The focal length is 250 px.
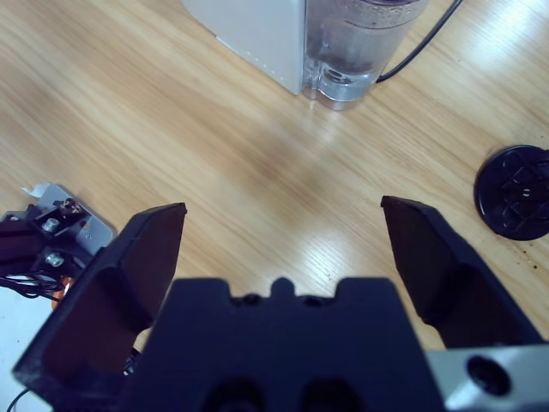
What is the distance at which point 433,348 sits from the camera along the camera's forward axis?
0.303 meters

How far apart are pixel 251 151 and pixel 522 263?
355 mm

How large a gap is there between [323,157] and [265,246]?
0.131 meters

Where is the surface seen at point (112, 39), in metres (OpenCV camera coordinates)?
(-0.219, -0.231, 0.323)

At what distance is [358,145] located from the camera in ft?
1.013

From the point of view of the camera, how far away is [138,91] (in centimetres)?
32.3

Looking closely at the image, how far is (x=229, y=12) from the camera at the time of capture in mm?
242

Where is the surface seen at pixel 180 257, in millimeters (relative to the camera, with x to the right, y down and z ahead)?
(-128, 51, 322)

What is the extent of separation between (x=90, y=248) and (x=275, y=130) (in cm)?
27.7

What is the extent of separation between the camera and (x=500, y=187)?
29.1 cm

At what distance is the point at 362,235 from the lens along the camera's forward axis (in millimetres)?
310

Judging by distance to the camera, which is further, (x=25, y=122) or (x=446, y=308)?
(x=25, y=122)

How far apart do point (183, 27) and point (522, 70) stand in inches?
16.58

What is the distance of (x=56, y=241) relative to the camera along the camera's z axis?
29.5cm

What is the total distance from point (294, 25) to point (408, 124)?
0.607ft

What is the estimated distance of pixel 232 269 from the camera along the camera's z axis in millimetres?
319

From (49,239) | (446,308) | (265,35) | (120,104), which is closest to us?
(446,308)

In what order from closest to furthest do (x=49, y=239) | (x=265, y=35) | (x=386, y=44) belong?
(x=386, y=44) → (x=265, y=35) → (x=49, y=239)

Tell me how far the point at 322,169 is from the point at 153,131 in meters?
0.218

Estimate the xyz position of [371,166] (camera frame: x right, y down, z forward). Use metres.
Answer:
(0.108, -0.063, 0.308)

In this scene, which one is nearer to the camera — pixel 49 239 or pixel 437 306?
pixel 437 306

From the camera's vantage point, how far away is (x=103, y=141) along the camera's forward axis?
0.326 metres

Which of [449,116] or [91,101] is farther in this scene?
[91,101]
